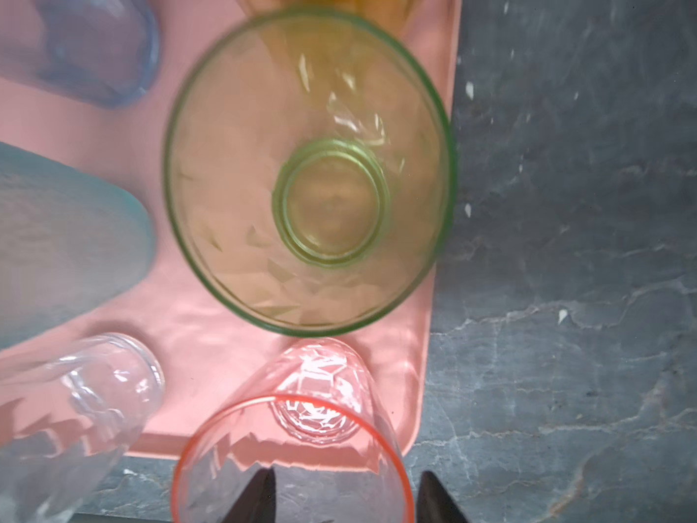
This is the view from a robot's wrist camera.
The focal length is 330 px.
The lateral offset of the tall blue tumbler at 23,241 from the gripper fingertips is 10.3cm to the left.
Relative to the jaws, the side-to-side position of the salmon-pink tray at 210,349 is 7.9cm to the left.
The distance between the lens and the tall blue tumbler at 23,241 is 10.7cm.
